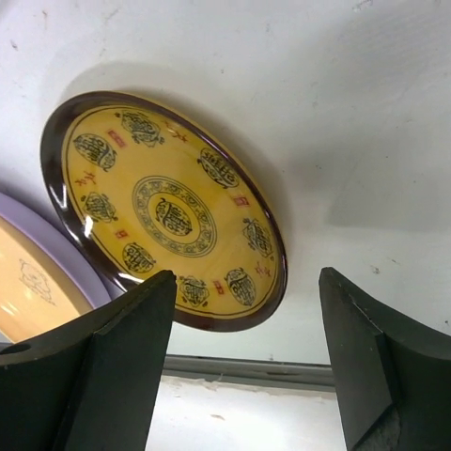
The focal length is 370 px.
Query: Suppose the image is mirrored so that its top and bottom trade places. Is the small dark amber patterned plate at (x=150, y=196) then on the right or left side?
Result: left
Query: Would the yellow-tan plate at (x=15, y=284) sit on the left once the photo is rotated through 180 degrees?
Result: no
